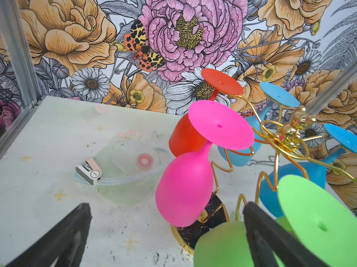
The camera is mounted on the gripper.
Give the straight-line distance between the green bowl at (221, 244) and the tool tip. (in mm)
Approximately 137 mm.
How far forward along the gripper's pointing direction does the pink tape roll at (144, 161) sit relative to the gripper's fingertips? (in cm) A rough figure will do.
Approximately 32 cm.
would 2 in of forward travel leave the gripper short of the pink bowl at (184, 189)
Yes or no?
Yes.
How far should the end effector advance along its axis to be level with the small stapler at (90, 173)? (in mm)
Approximately 230 mm.
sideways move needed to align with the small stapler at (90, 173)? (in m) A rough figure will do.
Left 0.18 m.
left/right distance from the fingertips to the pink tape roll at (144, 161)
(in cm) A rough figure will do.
Left 7 cm.
